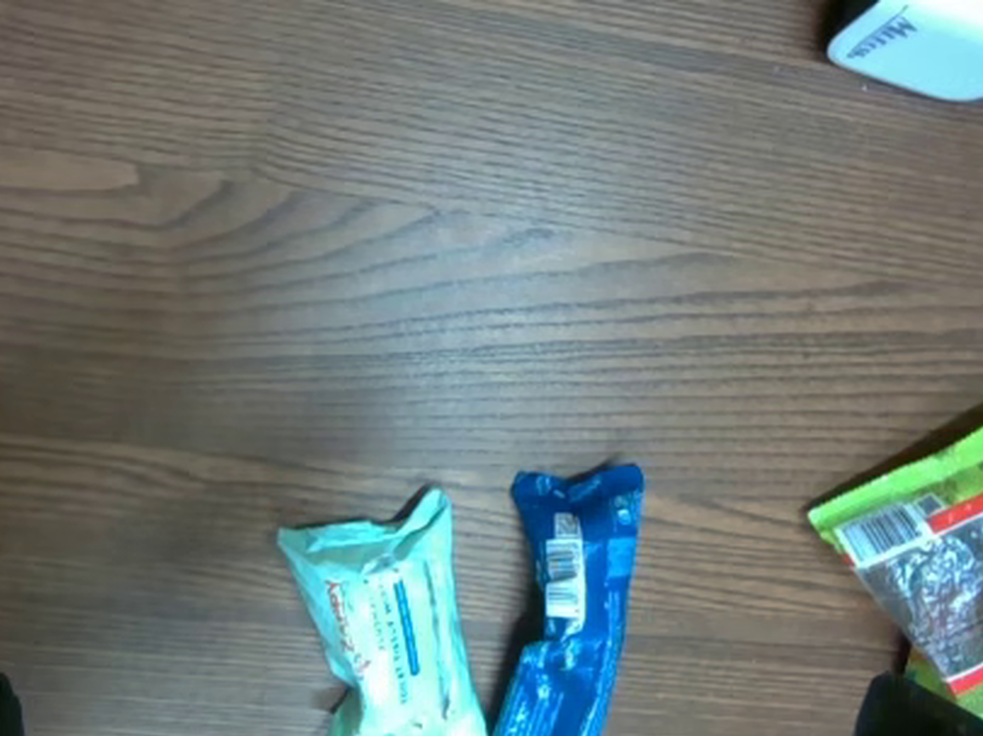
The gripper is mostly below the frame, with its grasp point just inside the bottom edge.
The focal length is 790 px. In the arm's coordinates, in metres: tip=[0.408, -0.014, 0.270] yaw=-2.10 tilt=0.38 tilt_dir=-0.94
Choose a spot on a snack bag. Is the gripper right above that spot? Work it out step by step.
Snack bag: at (370, 567)
Where the gripper would land: (330, 448)
Error right in the picture ≈ 0.015 m
Error up in the picture ≈ -0.048 m
Picture right, in the arm's axes = (cos(yaw), sin(yaw)) = (cos(-2.10), sin(-2.10)) = (-0.505, -0.863)
Picture up, in the arm's axes = (-sin(yaw), cos(yaw)) = (0.863, -0.505)
Move = error right × picture right + error up × picture up = 0.015 × (-0.505, -0.863) + (-0.048) × (0.863, -0.505) = (-0.049, 0.011) m
Goal = tip + move = (0.408, -0.014) + (-0.049, 0.011) = (0.359, -0.003) m
Length of the move = √((-0.049)² + 0.011²) = 0.050 m
Lined up (within 0.02 m)? 0.050 ≥ 0.02, so no
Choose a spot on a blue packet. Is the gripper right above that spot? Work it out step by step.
Blue packet: at (576, 511)
Where the gripper would land: (330, 448)
Error right in the picture ≈ 0.112 m
Error up in the picture ≈ -0.029 m
Picture right, in the arm's axes = (cos(yaw), sin(yaw)) = (cos(-2.10), sin(-2.10)) = (-0.505, -0.863)
Picture up, in the arm's axes = (-sin(yaw), cos(yaw)) = (0.863, -0.505)
Move = error right × picture right + error up × picture up = 0.112 × (-0.505, -0.863) + (-0.029) × (0.863, -0.505) = (-0.082, -0.082) m
Goal = tip + move = (0.408, -0.014) + (-0.082, -0.082) = (0.326, -0.096) m
Length of the move = √((-0.082)² + (-0.082)²) = 0.116 m
Lined up (within 0.02 m)? 0.116 ≥ 0.02, so no
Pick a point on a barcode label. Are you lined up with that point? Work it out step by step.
Barcode label: at (889, 530)
Where the gripper would land: (330, 448)
Error right in the picture ≈ 0.276 m
Error up in the picture ≈ -0.042 m
Picture right, in the arm's axes = (cos(yaw), sin(yaw)) = (cos(-2.10), sin(-2.10)) = (-0.505, -0.863)
Picture up, in the arm's axes = (-sin(yaw), cos(yaw)) = (0.863, -0.505)
Move = error right × picture right + error up × picture up = 0.276 × (-0.505, -0.863) + (-0.042) × (0.863, -0.505) = (-0.176, -0.217) m
Goal = tip + move = (0.408, -0.014) + (-0.176, -0.217) = (0.232, -0.231) m
Length of the move = √((-0.176)² + (-0.217)²) = 0.279 m
Lined up (within 0.02 m)? 0.279 ≥ 0.02, so no
